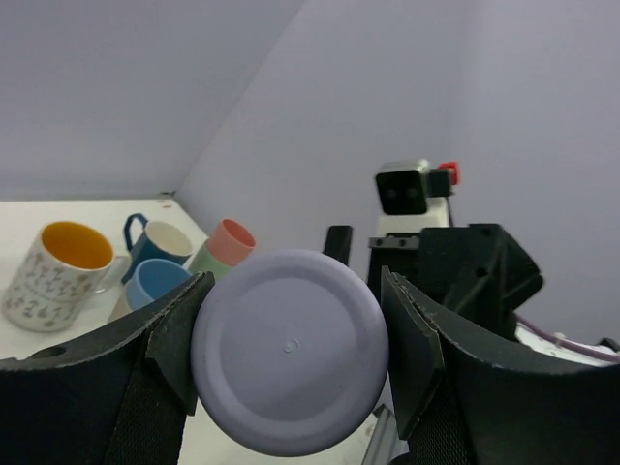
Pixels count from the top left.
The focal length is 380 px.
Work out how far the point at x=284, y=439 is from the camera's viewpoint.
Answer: 107 millimetres
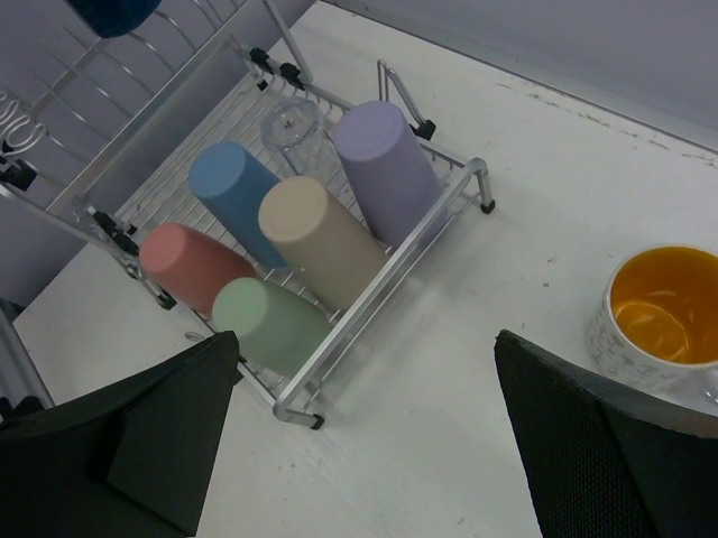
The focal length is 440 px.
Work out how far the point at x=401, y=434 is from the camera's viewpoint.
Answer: 426 millimetres
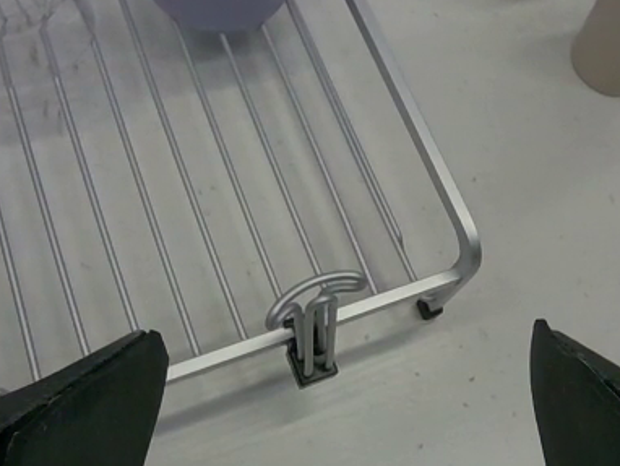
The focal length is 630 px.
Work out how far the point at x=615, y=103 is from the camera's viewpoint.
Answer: 458 millimetres
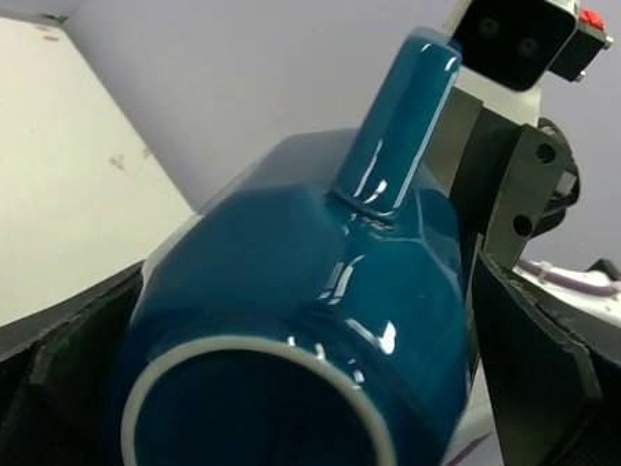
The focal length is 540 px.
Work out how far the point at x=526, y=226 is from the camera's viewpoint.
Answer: 193 millimetres
